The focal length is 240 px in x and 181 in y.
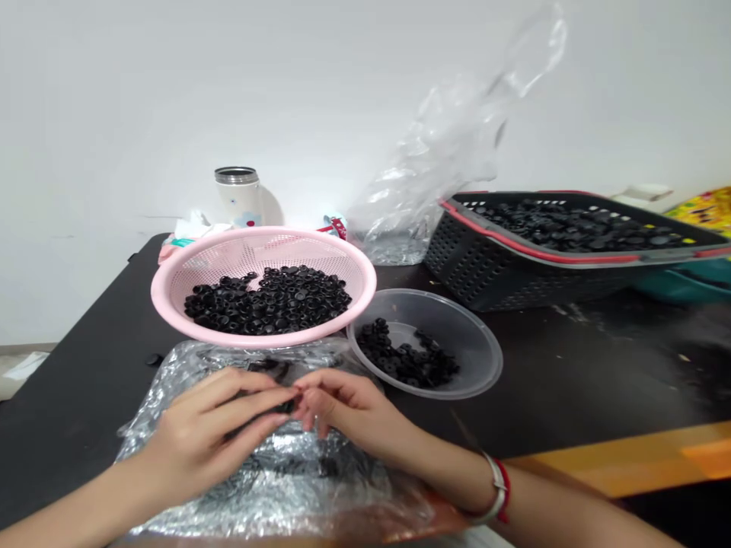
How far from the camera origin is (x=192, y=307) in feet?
0.903

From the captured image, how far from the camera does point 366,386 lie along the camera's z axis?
0.701 ft

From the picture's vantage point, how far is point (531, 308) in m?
0.474

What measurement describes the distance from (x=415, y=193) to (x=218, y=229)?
0.384 meters

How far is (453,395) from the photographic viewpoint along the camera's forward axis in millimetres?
242

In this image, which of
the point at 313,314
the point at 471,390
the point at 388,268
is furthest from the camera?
the point at 388,268

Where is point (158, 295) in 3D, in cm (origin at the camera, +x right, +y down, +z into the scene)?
(-23.4, 3.4, 23.7)

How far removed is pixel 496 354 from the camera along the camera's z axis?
295 millimetres

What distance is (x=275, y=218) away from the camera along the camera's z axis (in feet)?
1.730

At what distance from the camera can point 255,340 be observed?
23.4 centimetres

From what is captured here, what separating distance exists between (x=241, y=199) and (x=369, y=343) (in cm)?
38.1

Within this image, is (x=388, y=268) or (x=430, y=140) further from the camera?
(x=388, y=268)

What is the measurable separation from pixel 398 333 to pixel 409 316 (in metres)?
0.041

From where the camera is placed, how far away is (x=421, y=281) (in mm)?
507

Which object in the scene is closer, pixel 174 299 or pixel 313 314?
pixel 174 299

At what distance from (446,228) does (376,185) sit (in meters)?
0.158

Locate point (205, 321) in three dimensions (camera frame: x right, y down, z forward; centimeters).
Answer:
(-18.8, 7.6, 25.7)

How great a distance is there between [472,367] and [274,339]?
229mm

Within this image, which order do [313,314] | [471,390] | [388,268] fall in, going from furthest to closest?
[388,268]
[313,314]
[471,390]

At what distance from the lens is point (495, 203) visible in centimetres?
50.7

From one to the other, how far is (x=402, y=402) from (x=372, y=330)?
0.374 feet

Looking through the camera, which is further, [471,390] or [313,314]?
[313,314]

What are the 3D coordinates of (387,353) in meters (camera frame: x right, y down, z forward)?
(0.028, 0.136, 0.319)
